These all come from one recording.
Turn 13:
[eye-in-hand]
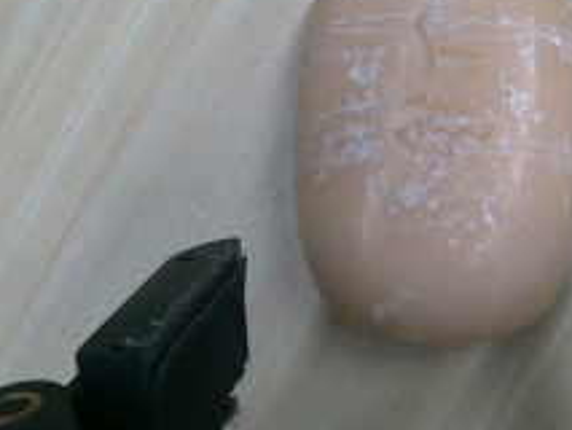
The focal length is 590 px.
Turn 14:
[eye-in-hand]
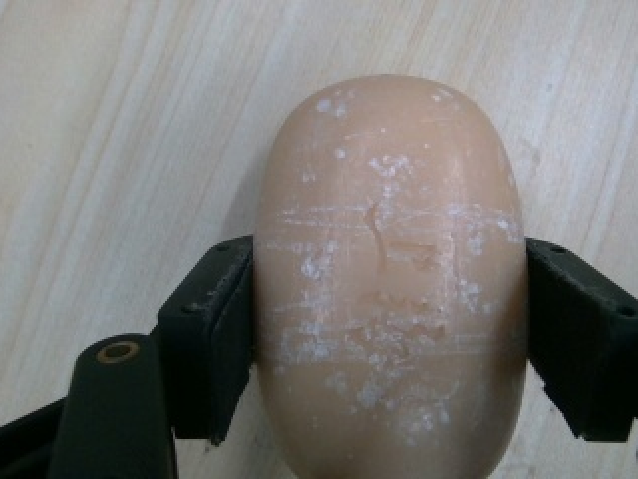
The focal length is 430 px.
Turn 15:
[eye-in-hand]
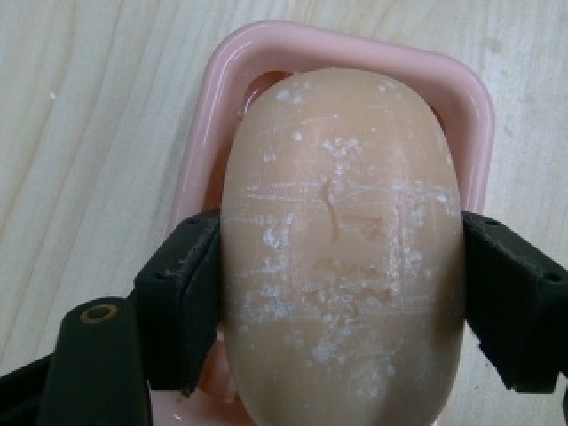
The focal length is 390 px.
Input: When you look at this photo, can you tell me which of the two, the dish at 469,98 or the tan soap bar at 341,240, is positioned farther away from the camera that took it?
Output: The dish sits farther back.
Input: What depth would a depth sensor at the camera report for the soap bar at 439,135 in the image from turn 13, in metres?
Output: Roughly 0.104 m from the viewpoint.
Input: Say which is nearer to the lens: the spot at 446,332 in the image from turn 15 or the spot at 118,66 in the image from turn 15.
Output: Pretty sure it's the spot at 446,332 in the image from turn 15.
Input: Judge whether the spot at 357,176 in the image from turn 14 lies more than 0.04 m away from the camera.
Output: Yes
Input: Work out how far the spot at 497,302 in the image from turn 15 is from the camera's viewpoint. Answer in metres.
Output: 0.074 m from the camera.
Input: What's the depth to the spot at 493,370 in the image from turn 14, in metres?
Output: Estimated at 0.074 m.
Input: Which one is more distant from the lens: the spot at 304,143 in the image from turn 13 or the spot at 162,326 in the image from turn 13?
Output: the spot at 304,143 in the image from turn 13
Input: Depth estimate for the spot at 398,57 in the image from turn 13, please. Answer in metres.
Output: Its depth is about 0.109 m.
